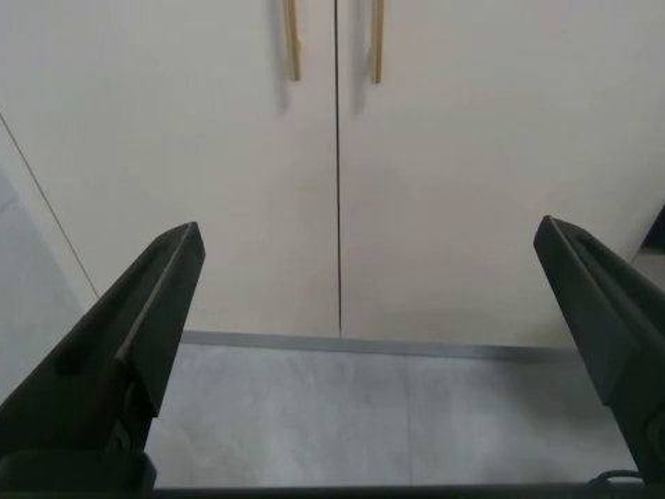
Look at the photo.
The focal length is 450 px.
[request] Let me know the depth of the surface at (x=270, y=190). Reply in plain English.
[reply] Relative to the camera, the surface at (x=270, y=190) sits at a depth of 545 mm.
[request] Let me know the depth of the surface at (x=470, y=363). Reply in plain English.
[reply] Relative to the camera, the surface at (x=470, y=363) sits at a depth of 805 mm.
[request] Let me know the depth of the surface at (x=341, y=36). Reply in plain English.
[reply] Relative to the camera, the surface at (x=341, y=36) sits at a depth of 421 mm.
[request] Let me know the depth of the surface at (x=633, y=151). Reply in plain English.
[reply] Relative to the camera, the surface at (x=633, y=151) sits at a depth of 470 mm.
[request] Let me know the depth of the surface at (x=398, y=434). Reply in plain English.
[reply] Relative to the camera, the surface at (x=398, y=434) sits at a depth of 718 mm.
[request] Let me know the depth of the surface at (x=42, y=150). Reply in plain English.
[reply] Relative to the camera, the surface at (x=42, y=150) sits at a depth of 535 mm.
